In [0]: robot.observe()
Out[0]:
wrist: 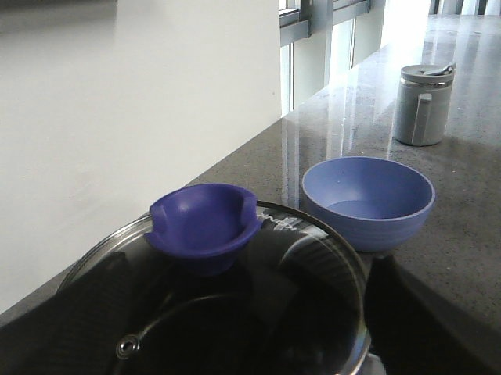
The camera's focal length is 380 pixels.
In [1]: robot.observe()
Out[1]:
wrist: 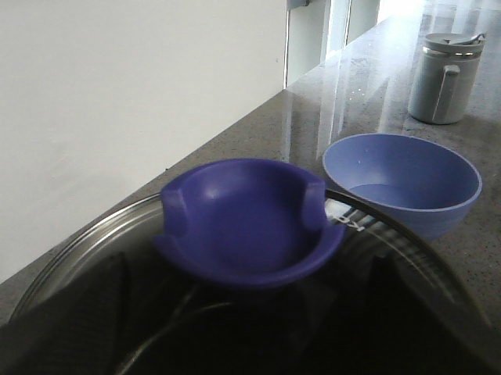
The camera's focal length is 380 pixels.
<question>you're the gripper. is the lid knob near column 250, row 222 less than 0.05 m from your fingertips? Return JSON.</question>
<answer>{"value": true}</answer>
